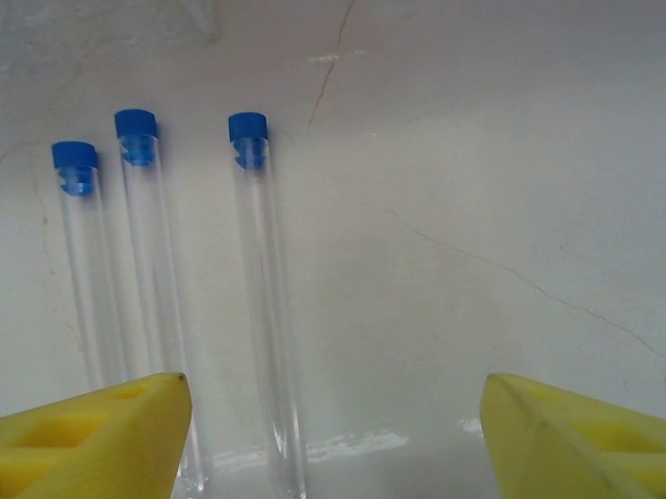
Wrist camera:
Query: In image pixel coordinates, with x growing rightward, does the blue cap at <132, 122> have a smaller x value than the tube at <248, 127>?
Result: yes
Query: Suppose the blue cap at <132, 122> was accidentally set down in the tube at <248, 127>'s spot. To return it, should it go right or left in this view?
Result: left
